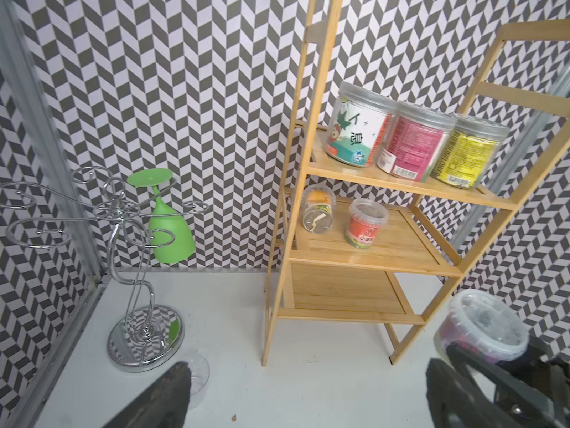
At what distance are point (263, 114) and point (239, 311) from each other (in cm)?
46.9

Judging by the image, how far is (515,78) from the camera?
24.10 inches

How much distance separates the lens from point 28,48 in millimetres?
455

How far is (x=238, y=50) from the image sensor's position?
1.623ft

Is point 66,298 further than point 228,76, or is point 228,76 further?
point 66,298

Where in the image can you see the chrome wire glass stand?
(145,337)

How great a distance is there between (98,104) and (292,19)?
1.361ft

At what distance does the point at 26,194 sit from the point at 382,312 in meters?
0.72

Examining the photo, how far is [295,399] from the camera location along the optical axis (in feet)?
1.60

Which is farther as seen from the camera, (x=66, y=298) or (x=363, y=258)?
(x=66, y=298)

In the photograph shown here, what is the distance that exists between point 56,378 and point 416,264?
0.73 m

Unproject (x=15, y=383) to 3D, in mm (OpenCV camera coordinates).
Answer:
(-496, 292, 448)

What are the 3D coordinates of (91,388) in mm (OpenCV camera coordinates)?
(-369, 311, 455)

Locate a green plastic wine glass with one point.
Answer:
(171, 225)

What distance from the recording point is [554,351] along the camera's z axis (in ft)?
1.89

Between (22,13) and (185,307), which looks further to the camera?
(185,307)

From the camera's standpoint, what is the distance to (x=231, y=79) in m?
0.52

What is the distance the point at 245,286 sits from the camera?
706 mm

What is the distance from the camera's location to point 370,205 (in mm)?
439
